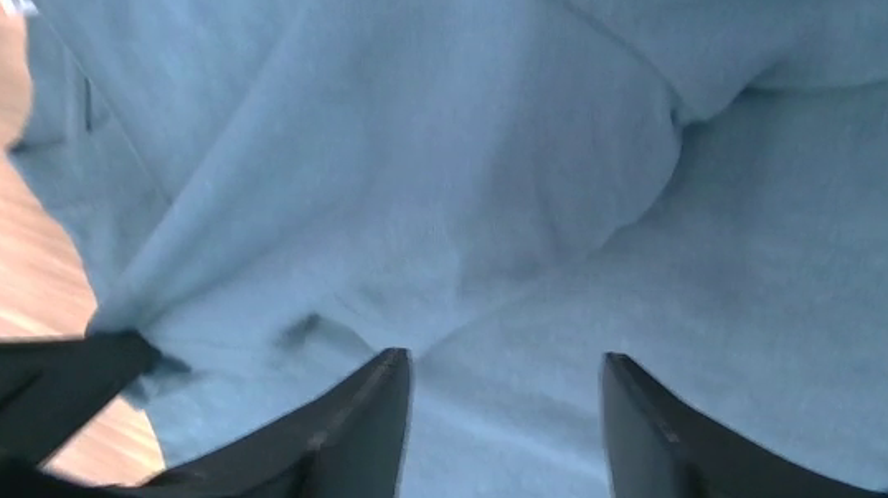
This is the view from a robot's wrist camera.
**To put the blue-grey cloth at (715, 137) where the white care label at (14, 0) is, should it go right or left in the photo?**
left

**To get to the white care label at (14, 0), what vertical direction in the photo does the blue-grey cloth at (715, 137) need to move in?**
up

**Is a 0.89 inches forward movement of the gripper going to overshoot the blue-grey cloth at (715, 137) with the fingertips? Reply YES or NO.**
NO

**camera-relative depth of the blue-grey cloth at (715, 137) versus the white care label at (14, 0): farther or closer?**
closer

